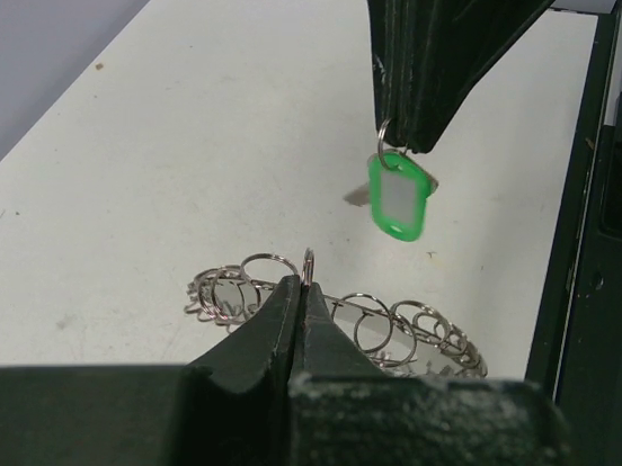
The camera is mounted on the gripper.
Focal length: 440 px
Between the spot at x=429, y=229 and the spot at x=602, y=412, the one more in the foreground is the spot at x=602, y=412.
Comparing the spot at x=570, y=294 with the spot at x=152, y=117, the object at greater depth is the spot at x=152, y=117.
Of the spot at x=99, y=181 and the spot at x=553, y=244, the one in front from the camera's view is the spot at x=553, y=244.
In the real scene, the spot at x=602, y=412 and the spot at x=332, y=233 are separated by 11 inches, point to point.
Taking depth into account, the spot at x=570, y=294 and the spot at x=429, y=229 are 6 inches apart.
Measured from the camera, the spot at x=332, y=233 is 19 inches away.
